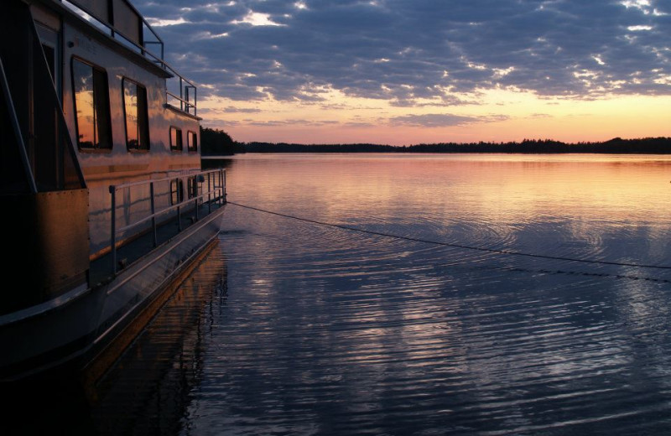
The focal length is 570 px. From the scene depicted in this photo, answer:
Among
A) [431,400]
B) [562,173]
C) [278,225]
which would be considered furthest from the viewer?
[562,173]

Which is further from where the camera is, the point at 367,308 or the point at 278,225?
the point at 278,225

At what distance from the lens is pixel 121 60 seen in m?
7.51

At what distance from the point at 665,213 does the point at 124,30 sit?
1817 cm

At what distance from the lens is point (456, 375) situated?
5363 millimetres

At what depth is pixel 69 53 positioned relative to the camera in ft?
18.8

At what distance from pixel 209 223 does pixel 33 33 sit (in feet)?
25.2

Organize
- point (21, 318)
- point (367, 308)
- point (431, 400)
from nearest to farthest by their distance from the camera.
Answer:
1. point (21, 318)
2. point (431, 400)
3. point (367, 308)

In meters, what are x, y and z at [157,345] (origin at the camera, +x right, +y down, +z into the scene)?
(-1.95, 1.40, 6.22)

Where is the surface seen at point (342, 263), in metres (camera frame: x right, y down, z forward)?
(0.14, 0.89, 11.00)

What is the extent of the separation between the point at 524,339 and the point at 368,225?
34.0 feet

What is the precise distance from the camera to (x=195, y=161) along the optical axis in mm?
13227

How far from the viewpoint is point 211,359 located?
5.83m

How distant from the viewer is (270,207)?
2212 cm

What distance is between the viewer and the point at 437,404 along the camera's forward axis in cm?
477

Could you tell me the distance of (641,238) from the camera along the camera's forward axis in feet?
46.1

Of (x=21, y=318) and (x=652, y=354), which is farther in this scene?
(x=652, y=354)

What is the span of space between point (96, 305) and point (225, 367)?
1.36 m

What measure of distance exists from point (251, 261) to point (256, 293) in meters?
2.74

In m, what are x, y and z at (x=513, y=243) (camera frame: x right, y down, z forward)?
(4.21, 0.60, 13.41)

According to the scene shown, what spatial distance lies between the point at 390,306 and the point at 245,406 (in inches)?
136

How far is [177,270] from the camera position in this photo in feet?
29.9

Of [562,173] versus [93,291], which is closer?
[93,291]
